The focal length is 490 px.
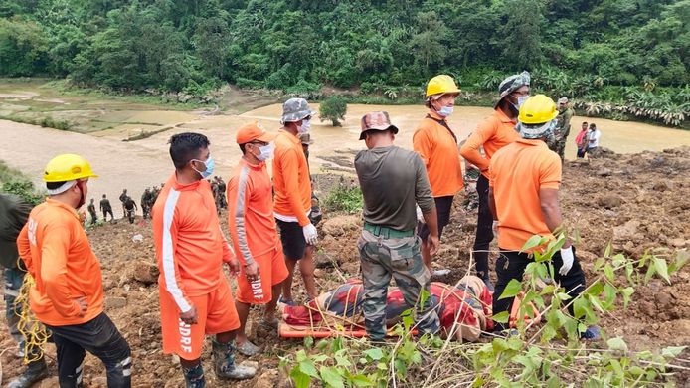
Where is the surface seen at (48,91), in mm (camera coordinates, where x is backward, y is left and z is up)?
(-39125, 23561, 8169)

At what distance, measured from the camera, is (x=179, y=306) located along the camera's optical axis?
2521 millimetres

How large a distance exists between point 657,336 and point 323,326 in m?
2.05

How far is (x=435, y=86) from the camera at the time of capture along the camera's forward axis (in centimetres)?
365

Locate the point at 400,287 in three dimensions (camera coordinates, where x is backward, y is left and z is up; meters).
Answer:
(-2.89, -0.32, -0.55)

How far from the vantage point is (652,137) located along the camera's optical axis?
21.8 m

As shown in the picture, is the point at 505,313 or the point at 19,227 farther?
the point at 19,227

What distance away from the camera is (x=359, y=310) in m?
3.29

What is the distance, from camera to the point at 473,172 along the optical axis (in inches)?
198

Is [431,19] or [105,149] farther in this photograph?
[431,19]

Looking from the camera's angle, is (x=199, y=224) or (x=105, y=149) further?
(x=105, y=149)

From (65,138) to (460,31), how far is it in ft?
87.5

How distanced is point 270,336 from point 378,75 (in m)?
34.1

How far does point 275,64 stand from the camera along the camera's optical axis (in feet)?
131

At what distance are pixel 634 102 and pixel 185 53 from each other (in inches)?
1379

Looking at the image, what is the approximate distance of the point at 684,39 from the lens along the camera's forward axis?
91.7 feet

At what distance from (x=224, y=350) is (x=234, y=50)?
42.0m

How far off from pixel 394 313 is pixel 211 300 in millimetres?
1193

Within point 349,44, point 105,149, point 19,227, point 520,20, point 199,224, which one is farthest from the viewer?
point 349,44

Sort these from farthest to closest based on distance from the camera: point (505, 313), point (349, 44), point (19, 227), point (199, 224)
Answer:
1. point (349, 44)
2. point (19, 227)
3. point (199, 224)
4. point (505, 313)

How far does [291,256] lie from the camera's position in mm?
3658

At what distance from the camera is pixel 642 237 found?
478cm

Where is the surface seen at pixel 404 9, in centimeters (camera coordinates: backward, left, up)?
(-4109, -493, 1538)
